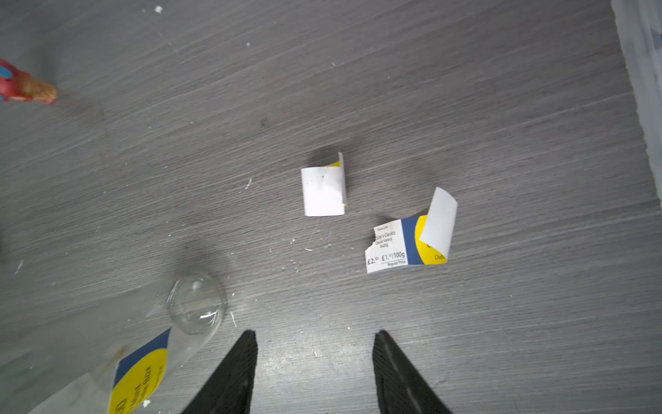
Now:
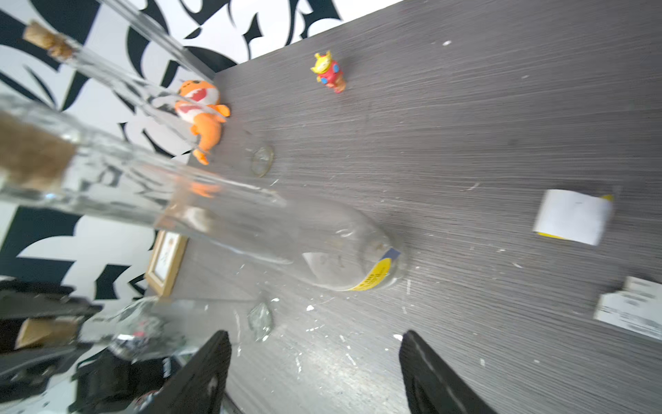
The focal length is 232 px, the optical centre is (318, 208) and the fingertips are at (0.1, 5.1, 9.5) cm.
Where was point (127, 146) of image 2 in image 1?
out of view
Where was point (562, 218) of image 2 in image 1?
[317, 195]
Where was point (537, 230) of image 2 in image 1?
[306, 214]
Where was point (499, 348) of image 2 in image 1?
[322, 334]
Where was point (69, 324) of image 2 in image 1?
out of view
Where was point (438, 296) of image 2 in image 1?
[262, 314]
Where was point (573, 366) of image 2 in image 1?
[370, 316]
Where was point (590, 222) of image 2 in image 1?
[335, 192]
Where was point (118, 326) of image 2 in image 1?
out of view
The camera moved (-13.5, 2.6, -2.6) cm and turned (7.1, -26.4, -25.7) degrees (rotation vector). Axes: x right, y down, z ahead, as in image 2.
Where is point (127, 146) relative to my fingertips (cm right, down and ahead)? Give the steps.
In image 1: out of view, so can't triangulate
Depth by eye ~ 8.2 cm
Right of the camera = (x - centre x) * depth / focal length = (127 - 318) * 8.2 / 232 = -6.8 cm
Down from the camera = (y - centre y) * depth / focal length = (146 - 208) * 8.2 / 232 = -2.2 cm
From the fingertips = (right, down, depth) - fingertips = (-6.8, -2.2, 8.2) - (0.1, 5.1, 9.5) = (-6.9, -7.3, -1.3) cm
Is that point where the fingertips would close? no
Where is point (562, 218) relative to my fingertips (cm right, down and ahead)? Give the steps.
In image 1: (317, 195)
Lens distortion: small
Corrected for the turn = (317, 195) rotated by (-7.1, 26.4, 25.7) degrees = (428, 250)
Shift in x = 428 - 562 = -134 px
Pixels from centre = 428 - 318 = 110 px
Depth = (focal length * move right - pixels from centre * move ahead) / shift = (232 * (-13.5) - 110 * (-2.6)) / (-134) = (-3132 - (-286)) / (-134) = -2846 / (-134) = 21.2 cm
Right of the camera ~ 22.4 cm
Down from the camera ~ 0.8 cm
From the fingertips = (right, down, depth) - fingertips = (22.4, 0.8, 21.2) - (0.1, 5.1, 9.5) = (22.3, -4.3, 11.7) cm
Is that point where the fingertips would close? no
